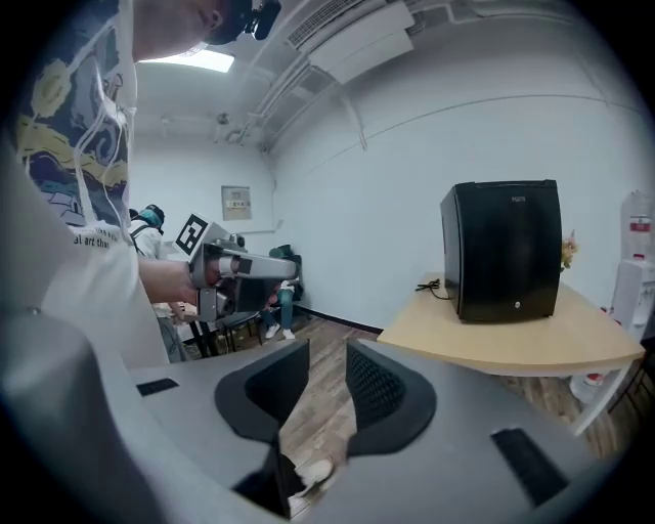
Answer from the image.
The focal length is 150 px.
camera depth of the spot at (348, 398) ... 888 millimetres.
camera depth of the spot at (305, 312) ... 2456 millimetres.
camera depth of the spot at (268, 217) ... 2474 millimetres.
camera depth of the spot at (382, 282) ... 1488 millimetres.
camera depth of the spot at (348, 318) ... 1860 millimetres.
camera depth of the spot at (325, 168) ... 1696 millimetres.
